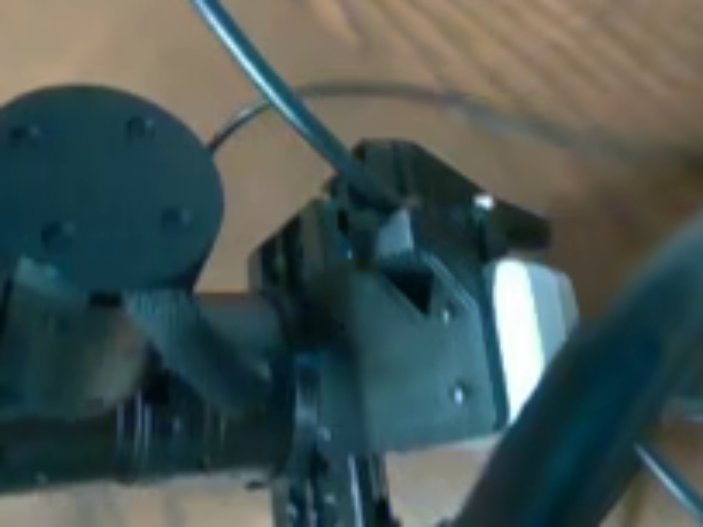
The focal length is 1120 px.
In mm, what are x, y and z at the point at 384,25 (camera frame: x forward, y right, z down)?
(547, 14, -116)

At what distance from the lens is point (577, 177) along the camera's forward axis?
1.580ft

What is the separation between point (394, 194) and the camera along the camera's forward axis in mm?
328

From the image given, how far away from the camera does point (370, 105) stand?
21.19 inches

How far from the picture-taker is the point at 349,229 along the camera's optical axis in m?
0.325

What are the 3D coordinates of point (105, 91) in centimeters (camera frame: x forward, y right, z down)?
(26.2, -5.9, -4.1)

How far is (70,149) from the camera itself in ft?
0.820

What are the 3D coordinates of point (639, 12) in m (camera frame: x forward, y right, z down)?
(0.489, 0.121, -0.108)

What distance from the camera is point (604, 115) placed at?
484mm

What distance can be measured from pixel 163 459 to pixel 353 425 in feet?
0.175

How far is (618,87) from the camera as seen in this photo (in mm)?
484

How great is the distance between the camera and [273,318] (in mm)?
321

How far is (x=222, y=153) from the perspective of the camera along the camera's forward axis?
1.876ft

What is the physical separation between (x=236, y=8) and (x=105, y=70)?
0.292ft
